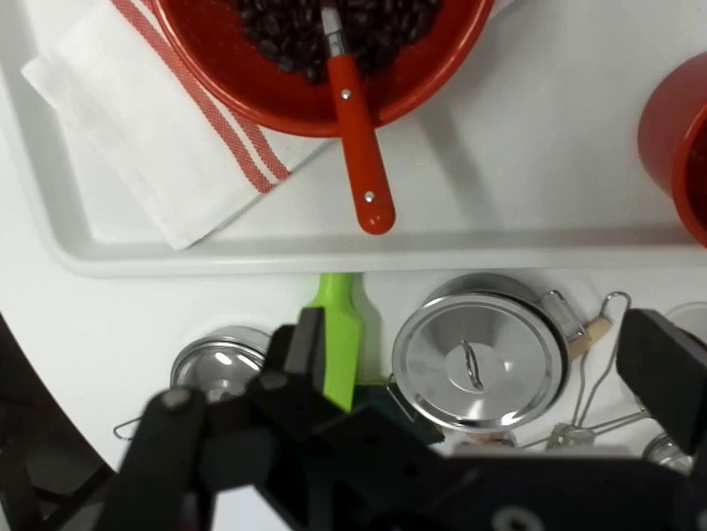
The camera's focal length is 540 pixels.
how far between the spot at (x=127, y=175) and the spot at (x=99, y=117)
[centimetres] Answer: 3.9 centimetres
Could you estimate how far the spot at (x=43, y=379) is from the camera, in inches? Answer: 18.9 inches
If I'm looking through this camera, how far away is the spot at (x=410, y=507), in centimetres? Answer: 7.8 centimetres
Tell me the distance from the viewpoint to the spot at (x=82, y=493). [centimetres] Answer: 153.7 centimetres
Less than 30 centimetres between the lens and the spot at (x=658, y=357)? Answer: yes
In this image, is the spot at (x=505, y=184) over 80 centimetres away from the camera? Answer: no
